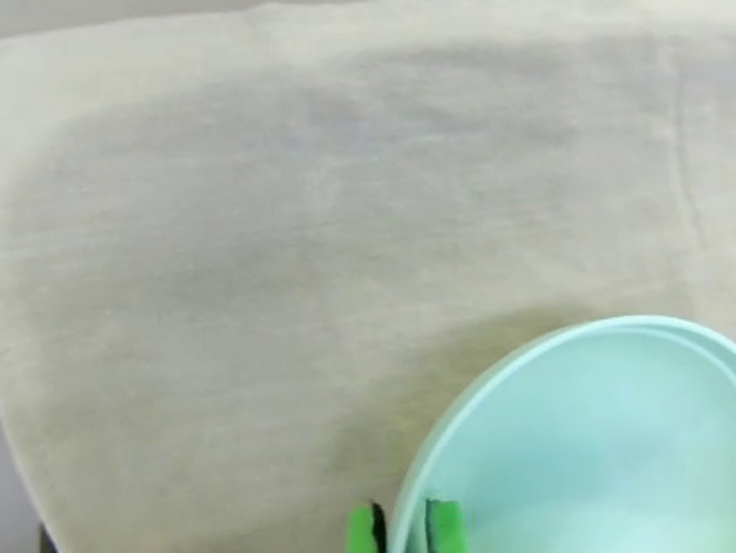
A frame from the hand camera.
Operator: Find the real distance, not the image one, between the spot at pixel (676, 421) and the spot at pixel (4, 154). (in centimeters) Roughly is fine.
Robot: About 20 cm.
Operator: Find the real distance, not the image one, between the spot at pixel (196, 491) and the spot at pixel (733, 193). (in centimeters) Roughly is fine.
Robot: About 21 cm.
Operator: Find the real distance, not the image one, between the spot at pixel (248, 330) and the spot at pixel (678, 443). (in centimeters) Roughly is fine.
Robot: About 12 cm.
